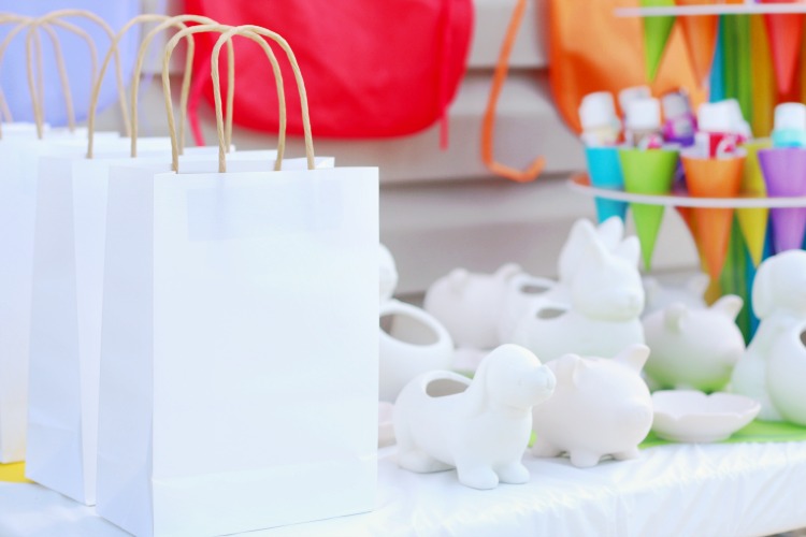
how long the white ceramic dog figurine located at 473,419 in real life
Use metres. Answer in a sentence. I make the white ceramic dog figurine located at 473,419 about 0.15 metres.
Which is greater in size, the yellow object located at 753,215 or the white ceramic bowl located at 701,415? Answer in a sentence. my pick is the yellow object
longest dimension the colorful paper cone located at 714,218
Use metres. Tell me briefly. 0.13 metres end to end.
